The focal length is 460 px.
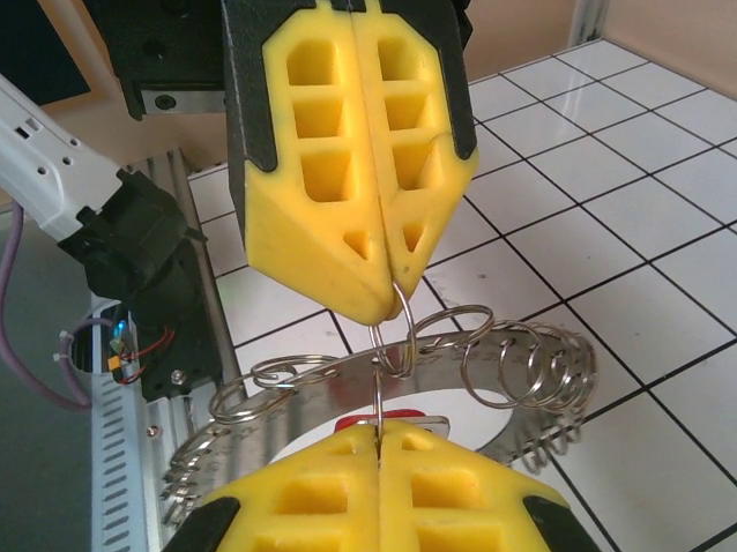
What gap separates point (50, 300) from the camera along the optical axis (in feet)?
1.655

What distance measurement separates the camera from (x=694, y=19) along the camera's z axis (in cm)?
65.3

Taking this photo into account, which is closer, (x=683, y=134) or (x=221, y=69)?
(x=221, y=69)

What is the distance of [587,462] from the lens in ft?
1.087

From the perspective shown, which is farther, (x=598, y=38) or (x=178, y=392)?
(x=598, y=38)

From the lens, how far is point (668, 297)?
41.6 centimetres

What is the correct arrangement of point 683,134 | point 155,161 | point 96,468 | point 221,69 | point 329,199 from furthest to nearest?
point 155,161, point 683,134, point 96,468, point 221,69, point 329,199

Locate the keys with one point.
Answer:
[397,417]

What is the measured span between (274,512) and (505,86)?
29.07 inches

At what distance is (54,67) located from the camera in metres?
0.553

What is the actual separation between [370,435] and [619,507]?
31.4 centimetres

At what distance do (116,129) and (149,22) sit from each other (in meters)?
0.617

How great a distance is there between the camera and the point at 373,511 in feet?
0.198

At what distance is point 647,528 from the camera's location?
0.300 metres

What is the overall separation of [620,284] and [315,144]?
0.425 metres

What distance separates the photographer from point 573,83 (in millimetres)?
675

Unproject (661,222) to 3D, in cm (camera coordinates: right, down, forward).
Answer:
(30.8, -5.6, 47.7)

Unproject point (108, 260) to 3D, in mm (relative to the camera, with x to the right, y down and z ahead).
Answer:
(-201, -12, 349)
